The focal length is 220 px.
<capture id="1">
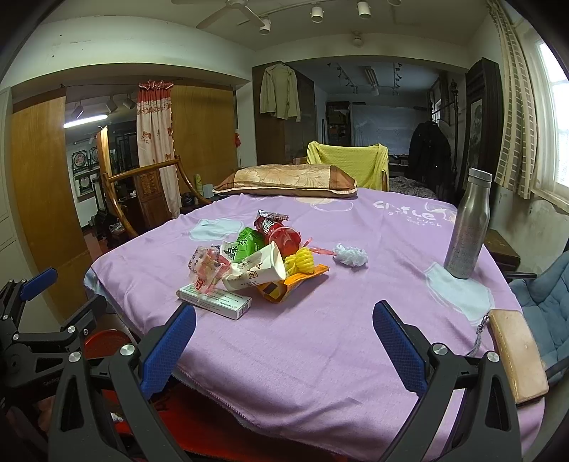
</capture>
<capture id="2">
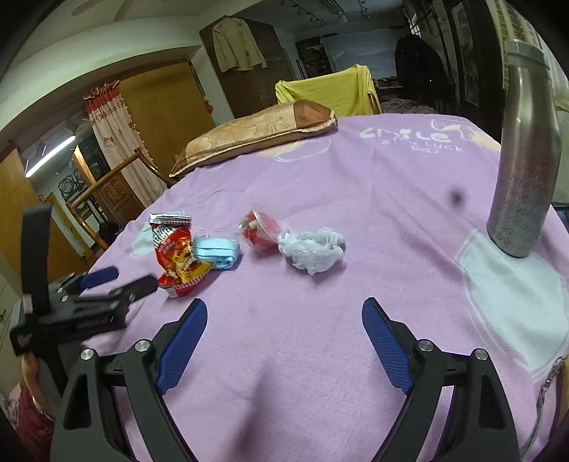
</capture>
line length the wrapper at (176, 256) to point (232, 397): 6.6 in
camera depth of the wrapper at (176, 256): 9.2 in
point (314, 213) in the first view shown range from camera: 26.3 in
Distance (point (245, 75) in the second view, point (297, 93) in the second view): 52.0 in
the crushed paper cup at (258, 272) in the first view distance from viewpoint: 11.1 in
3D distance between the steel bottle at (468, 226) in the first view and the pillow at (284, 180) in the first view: 27.7 in
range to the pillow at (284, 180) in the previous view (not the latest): 34.3 in
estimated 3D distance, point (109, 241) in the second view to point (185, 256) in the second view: 159.0 in
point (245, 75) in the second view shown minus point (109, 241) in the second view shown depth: -42.6 in
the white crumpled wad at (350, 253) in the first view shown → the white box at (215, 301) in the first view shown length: 9.6 in
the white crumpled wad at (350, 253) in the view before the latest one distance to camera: 15.1 in
